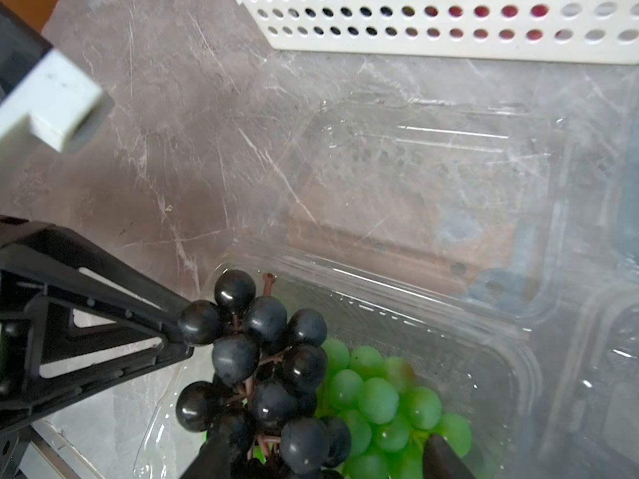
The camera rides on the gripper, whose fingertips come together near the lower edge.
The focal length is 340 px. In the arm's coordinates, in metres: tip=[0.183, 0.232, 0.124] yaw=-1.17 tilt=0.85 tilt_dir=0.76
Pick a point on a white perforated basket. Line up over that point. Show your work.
White perforated basket: pixel (524, 9)
Spot straight below the gripper: (401, 416)
Error right in the picture ≈ 0.088 m
Error up in the picture ≈ 0.200 m
Picture right, in the arm's axes = (cos(yaw), sin(yaw)) = (cos(-1.17), sin(-1.17)) = (0.390, -0.921)
Picture up, in the arm's axes = (-sin(yaw), cos(yaw)) = (0.921, 0.390)
Move = error right · picture right + error up · picture up = 0.088 · (0.390, -0.921) + 0.200 · (0.921, 0.390) = (0.219, -0.003) m
New position = tip + move = (0.183, 0.232) + (0.219, -0.003) = (0.402, 0.229) m
Distance to move = √(0.219² + (-0.003)²) = 0.219 m
Already lined up (within 0.02 m)? 0.219 ≥ 0.02, so no
